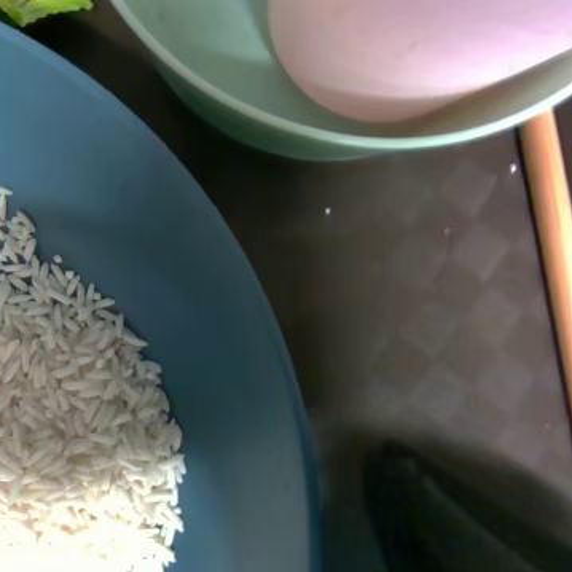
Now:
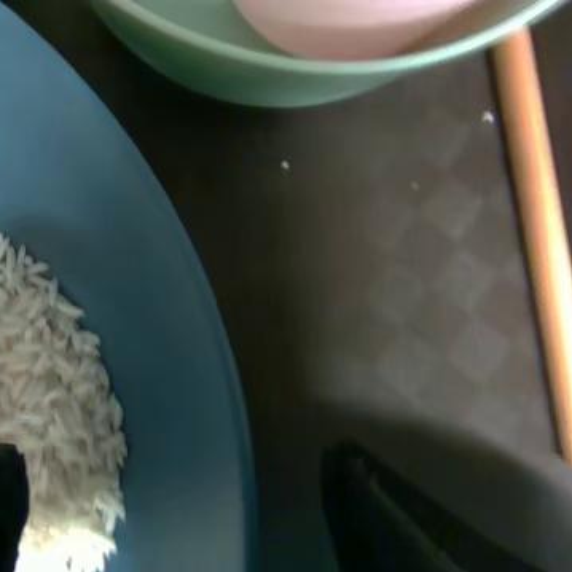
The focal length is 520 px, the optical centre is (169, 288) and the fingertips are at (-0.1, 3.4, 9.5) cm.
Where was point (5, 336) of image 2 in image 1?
[78, 365]
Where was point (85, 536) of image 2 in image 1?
[146, 547]
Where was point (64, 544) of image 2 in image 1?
[127, 554]
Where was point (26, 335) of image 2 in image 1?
[96, 364]
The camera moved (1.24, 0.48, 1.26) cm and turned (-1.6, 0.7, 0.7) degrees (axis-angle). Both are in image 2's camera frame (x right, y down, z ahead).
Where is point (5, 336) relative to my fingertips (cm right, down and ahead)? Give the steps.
Same point in image 1: (78, 365)
Lens distortion: small
Without the rotation = (78, 365) rotated by (1.6, -0.7, -0.7) degrees = (73, 352)
Disparity in x = 73 - 5 = 68 px
Pixels from centre = 73 - 169 = -96 px
Depth = (focal length * move right - pixels from centre * move ahead) / disparity = (520 * 1.24 - (-96) * 1.26) / 68 = (644.8 - (-120.96)) / 68 = 765.76 / 68 = 11.3 cm
Right of the camera = (x - centre x) * depth / focal length = (5 - 169) * 11.3 / 520 = -3.6 cm
Down from the camera = (y - centre y) * depth / focal length = (336 - 288) * 11.3 / 520 = 1.0 cm
From the fingertips = (right, down, depth) - fingertips = (-3.6, 1.0, 11.3) - (-0.1, 3.4, 9.5) = (-3.5, -2.4, 1.8) cm
Between the fingers? no
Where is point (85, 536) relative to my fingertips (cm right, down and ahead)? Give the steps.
Same point in image 1: (146, 547)
Lens distortion: small
Without the rotation = (146, 547) rotated by (1.6, -0.7, -0.7) degrees = (143, 530)
Disparity in x = 143 - 85 = 58 px
Pixels from centre = 143 - 169 = -26 px
Depth = (focal length * move right - pixels from centre * move ahead) / disparity = (520 * 1.24 - (-26) * 1.26) / 58 = (644.8 - (-32.76)) / 58 = 677.56 / 58 = 11.7 cm
Right of the camera = (x - centre x) * depth / focal length = (85 - 169) * 11.7 / 520 = -1.9 cm
Down from the camera = (y - centre y) * depth / focal length = (536 - 288) * 11.7 / 520 = 5.6 cm
From the fingertips = (right, down, depth) - fingertips = (-1.9, 5.6, 11.7) - (-0.1, 3.4, 9.5) = (-1.8, 2.2, 2.2) cm
Between the fingers? no
